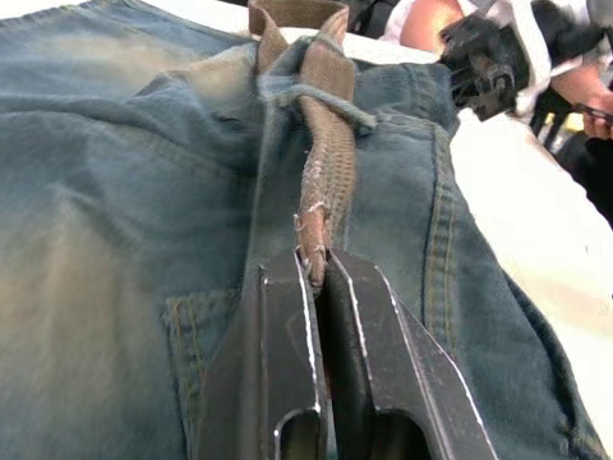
Q1. Identify whichever of the point at <598, 229> and the point at <105, 169> lies farther from the camera.
A1. The point at <598, 229> is deeper.

Q2. How far does the point at <473, 271> sit from the point at <60, 297>?
A2. Around 172 mm, point to point.

Q3. Does the point at <231, 359> appear closer to the camera than the point at <60, 297> in this picture?
A3. Yes.

Q4. Guess how far the point at <88, 306> is from the lens.
A4. The point at <88, 306> sits about 180 mm away.

Q5. If I drew a straight line from the point at <579, 238> to the point at <88, 306>, how long would it be?
A5. Approximately 298 mm.

